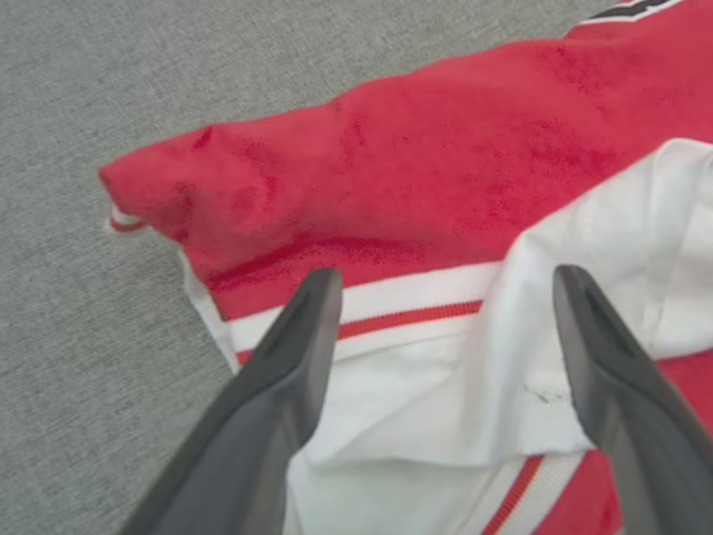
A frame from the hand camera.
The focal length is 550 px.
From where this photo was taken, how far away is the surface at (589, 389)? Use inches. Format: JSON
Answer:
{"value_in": 3.2}
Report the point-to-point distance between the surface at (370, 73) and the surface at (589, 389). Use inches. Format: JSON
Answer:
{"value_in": 5.1}
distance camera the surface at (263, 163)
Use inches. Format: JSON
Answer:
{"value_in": 5.2}
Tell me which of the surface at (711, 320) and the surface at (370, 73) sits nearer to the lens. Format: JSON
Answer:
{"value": "surface at (711, 320)"}
